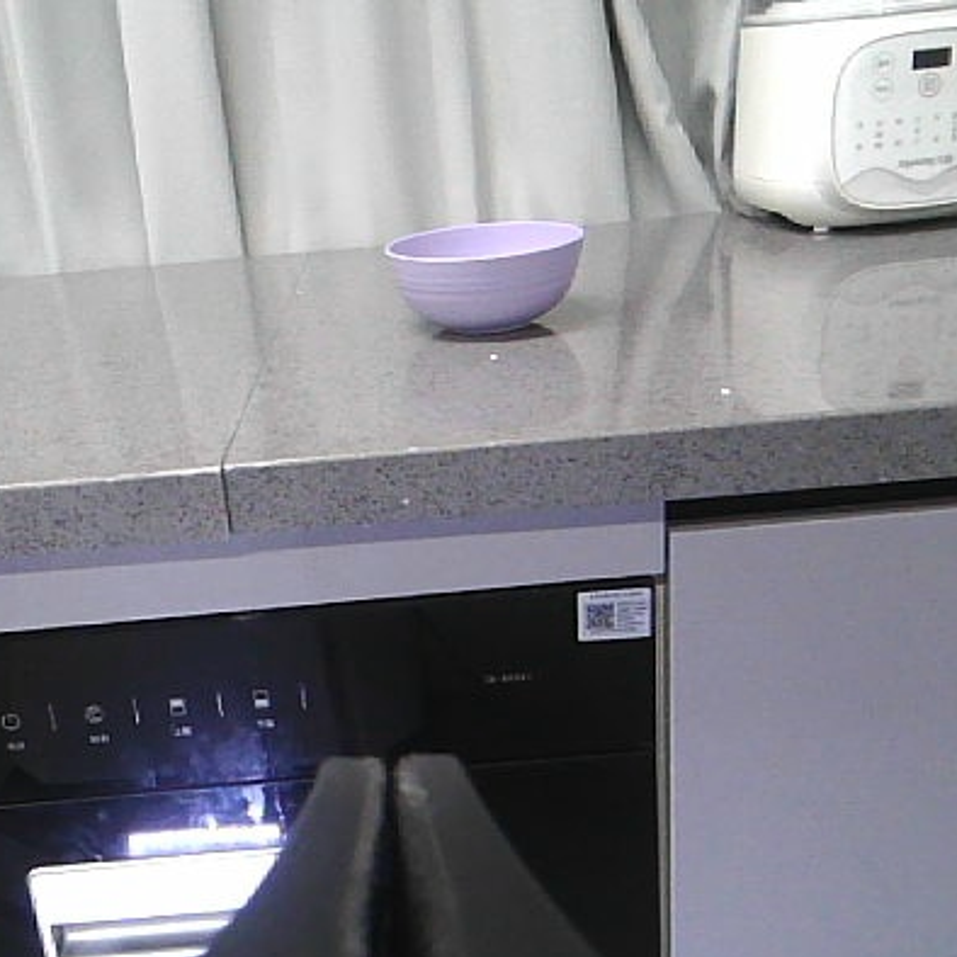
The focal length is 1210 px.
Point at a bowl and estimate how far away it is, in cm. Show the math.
Position in the image: (482, 278)
Edges: (403, 286), (574, 269)
Apparent span = √((574 - 403)² + (286 - 269)²) = 172 px
Actual span ≈ 11.1 cm
Distance from the camera = focal length × actual span / apparent span = 1210 × 11.1 / 172 = 78.1 cm
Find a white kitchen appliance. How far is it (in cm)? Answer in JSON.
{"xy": [875, 108], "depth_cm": 94.0}
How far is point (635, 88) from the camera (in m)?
1.147
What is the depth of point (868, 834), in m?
0.711
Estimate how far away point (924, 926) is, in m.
0.738
